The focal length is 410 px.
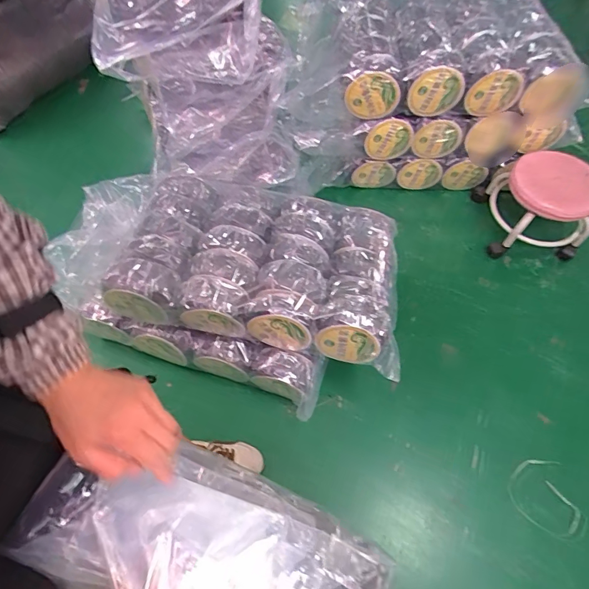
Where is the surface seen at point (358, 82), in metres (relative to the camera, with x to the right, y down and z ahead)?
(0.176, -0.580, 1.110)

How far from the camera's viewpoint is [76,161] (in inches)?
75.29

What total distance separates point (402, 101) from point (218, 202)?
602 millimetres

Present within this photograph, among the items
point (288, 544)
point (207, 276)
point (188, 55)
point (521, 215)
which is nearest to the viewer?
point (288, 544)

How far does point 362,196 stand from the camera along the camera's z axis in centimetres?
146.9

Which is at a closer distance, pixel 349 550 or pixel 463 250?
pixel 349 550

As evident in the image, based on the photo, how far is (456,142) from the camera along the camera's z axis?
129.4cm

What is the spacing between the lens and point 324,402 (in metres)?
1.173

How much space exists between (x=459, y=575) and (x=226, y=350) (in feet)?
2.508

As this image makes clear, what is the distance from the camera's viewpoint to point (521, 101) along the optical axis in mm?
1148

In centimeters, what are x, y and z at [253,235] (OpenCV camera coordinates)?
(-10.3, -14.7, 102.0)

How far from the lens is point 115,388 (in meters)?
0.384

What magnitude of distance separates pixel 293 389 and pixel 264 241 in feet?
1.259

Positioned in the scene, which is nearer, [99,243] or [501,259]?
[99,243]

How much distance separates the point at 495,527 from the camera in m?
1.008

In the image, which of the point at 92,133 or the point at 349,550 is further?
the point at 92,133

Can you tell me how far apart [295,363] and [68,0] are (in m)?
1.659

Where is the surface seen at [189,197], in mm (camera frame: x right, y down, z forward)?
(-281, -257, 1084)

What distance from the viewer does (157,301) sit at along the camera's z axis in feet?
3.019

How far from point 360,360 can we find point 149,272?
0.537 m

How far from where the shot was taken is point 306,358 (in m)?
1.066

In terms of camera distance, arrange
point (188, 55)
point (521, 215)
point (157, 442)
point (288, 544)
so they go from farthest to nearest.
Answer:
point (521, 215) > point (188, 55) > point (288, 544) > point (157, 442)

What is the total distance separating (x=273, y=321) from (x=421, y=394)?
1.604 feet
